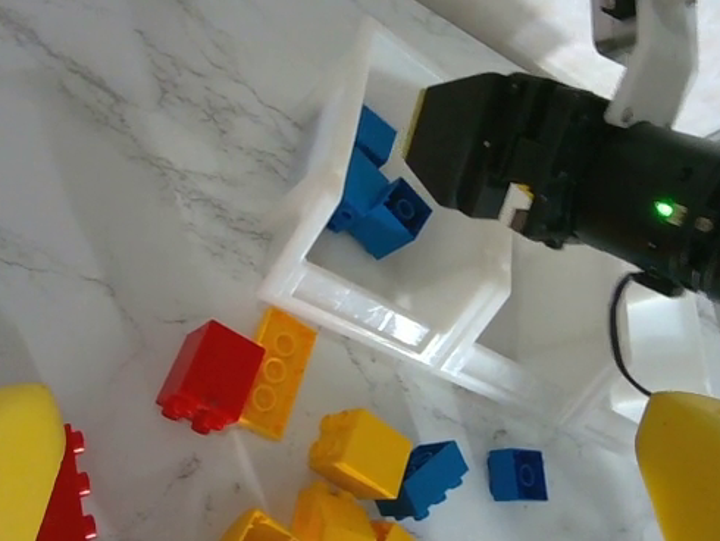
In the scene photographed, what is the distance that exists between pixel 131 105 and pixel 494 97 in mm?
203

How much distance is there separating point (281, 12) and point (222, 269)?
216 mm

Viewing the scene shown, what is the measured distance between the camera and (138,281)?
288 mm

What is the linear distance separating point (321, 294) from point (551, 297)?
221 mm

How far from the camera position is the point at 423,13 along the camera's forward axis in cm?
53.7

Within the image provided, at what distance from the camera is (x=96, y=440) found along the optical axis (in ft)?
0.832

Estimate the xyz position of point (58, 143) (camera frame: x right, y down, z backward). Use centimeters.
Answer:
(-15.4, -6.5, -28.4)

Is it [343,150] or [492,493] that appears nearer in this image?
[343,150]

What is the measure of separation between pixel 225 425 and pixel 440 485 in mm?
128

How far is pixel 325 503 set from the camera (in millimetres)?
290

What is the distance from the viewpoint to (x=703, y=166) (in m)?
0.206

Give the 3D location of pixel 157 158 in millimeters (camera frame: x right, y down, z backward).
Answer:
(-113, -63, -316)

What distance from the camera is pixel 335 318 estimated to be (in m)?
0.315

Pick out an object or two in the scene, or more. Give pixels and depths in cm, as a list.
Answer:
- containers [375, 322]: 32.5 cm

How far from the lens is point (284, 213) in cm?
32.4

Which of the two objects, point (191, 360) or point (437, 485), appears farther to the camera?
point (437, 485)

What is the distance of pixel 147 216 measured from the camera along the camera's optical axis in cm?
30.1

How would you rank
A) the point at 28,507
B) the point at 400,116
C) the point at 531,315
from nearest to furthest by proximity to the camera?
the point at 28,507 → the point at 400,116 → the point at 531,315
